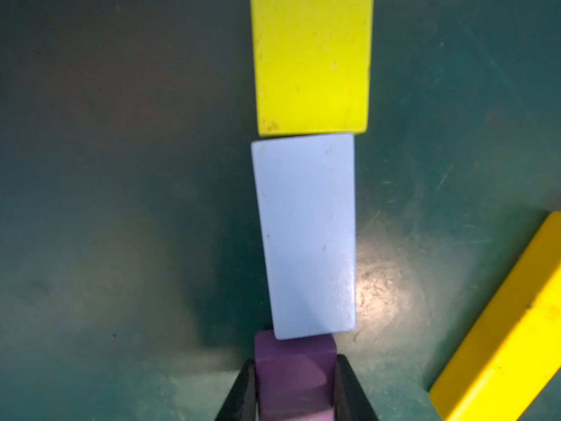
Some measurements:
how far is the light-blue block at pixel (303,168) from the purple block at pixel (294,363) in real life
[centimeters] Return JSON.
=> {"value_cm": 6.2}
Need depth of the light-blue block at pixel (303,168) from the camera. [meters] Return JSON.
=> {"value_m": 0.067}
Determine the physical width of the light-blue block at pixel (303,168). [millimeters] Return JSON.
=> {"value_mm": 28}
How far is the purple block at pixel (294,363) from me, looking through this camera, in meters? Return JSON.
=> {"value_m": 0.082}
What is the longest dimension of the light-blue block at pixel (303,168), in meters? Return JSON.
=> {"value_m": 0.060}
